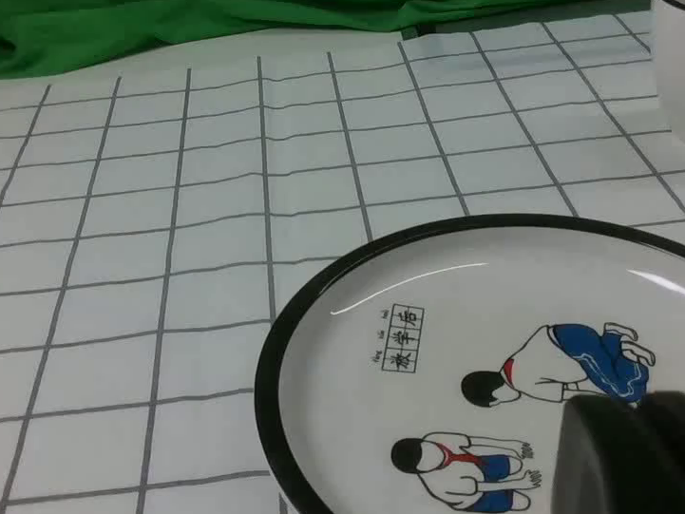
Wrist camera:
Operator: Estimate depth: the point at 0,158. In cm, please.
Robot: 49.4
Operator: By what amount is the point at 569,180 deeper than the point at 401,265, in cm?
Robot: 7.5
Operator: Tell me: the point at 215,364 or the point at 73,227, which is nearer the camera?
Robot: point at 215,364
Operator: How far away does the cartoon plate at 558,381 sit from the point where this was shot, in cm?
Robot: 31.3
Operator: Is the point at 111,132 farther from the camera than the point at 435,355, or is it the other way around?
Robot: point at 111,132
